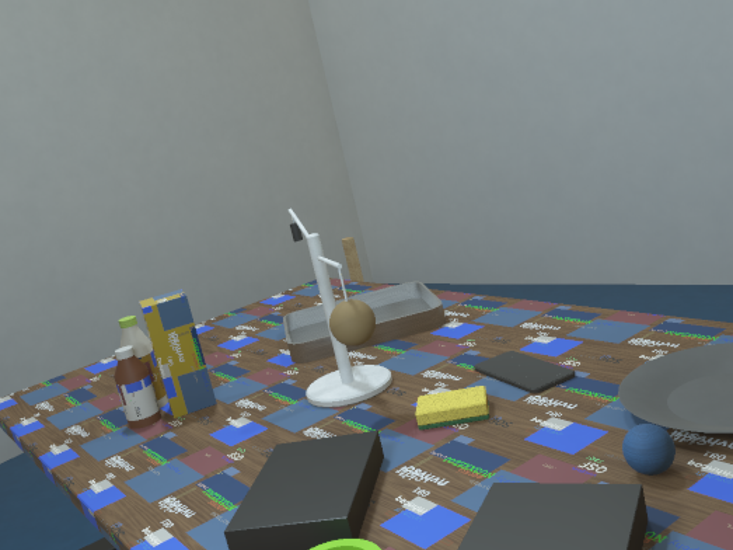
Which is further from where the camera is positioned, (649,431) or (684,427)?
(684,427)

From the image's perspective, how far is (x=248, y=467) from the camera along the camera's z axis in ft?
3.688

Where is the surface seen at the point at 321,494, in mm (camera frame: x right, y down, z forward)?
(-50, 244, 919)

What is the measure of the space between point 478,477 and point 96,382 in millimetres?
1020

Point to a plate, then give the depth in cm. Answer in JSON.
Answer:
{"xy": [722, 387], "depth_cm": 102.7}

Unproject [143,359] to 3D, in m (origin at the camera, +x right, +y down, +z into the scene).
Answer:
(-0.388, 0.148, 1.429)

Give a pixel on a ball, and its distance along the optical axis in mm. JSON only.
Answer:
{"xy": [352, 323], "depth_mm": 1140}

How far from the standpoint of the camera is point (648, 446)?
0.852 meters

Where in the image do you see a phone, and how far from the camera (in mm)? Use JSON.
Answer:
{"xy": [524, 372], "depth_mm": 1209}

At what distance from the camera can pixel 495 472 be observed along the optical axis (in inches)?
37.74

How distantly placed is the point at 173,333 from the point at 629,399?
73.3 centimetres

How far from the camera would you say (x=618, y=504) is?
2.515 ft

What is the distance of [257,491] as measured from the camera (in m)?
0.962

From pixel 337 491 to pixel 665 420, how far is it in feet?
1.272

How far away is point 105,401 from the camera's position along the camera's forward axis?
155.9cm

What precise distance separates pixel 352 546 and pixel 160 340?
25.27 inches

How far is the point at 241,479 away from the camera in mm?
1095

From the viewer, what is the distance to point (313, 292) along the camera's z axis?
2047mm

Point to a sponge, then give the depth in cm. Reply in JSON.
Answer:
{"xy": [451, 407], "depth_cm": 110.4}
